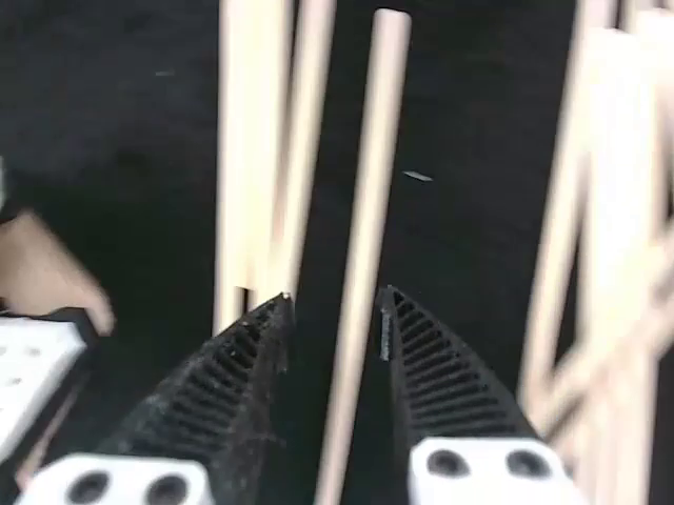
* **the surface at x=315, y=425 camera depth:** 6.7 inches
* **depth to the surface at x=591, y=435:** 6.6 inches
* **the surface at x=329, y=473 / the surface at x=315, y=425 distance:** 0.7 inches
* **the surface at x=435, y=262 camera range:** 6.5 inches
* **distance between the surface at x=435, y=262 and the surface at x=336, y=289:** 1.4 inches
* **the surface at x=567, y=310 camera distance:** 6.6 inches
* **depth reading for the surface at x=471, y=92:** 6.4 inches
